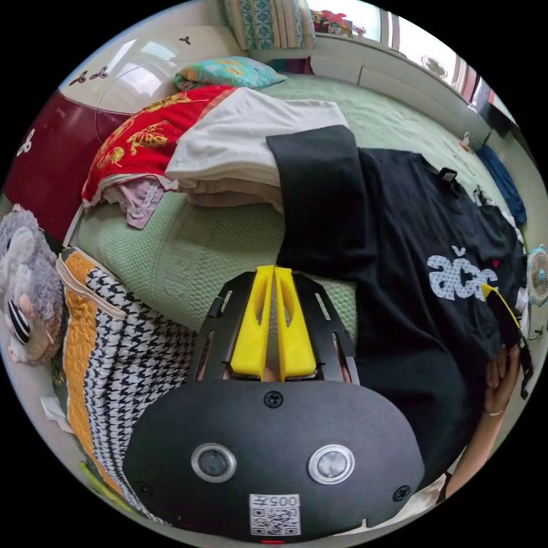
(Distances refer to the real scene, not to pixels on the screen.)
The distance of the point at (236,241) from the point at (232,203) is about 2.7 inches.
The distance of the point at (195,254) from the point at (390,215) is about 13.1 inches.
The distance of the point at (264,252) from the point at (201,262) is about 4.0 inches.
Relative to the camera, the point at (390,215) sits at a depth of 8.7 inches.
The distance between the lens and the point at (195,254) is 9.3 inches.
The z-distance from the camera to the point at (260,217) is 9.8 inches.
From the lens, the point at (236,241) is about 9.5 inches away.
